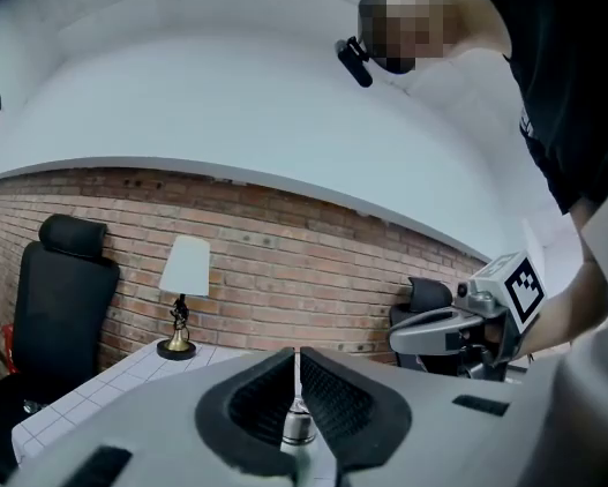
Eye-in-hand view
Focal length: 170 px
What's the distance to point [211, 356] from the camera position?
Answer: 47.2 centimeters
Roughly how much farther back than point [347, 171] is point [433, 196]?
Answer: 15.0 centimeters
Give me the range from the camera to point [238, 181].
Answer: 73.5 centimeters
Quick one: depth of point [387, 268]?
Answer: 85.4 centimeters
